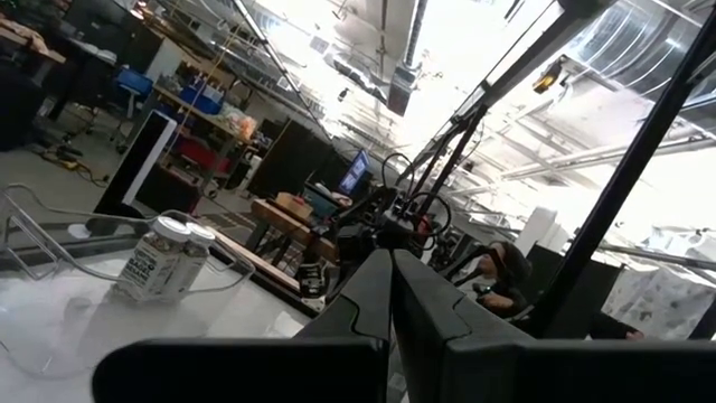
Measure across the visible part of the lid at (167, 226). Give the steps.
Physical span ~ 4.6 cm
Opposite edges: (155, 221), (188, 237)
Span in pixels = sqrt((188 - 155)**2 + (237 - 221)**2) = 37 px
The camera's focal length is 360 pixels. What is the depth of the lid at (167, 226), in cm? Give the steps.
Depth = focal length * physical span / span in pixels = 360 * 4.6 / 37 = 44.8 cm
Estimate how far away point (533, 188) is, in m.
4.607
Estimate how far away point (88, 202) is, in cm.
292.2
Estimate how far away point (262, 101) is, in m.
4.812
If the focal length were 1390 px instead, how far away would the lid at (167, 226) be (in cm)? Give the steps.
Depth = focal length * physical span / span in pixels = 1390 * 4.6 / 37 = 172.8 cm
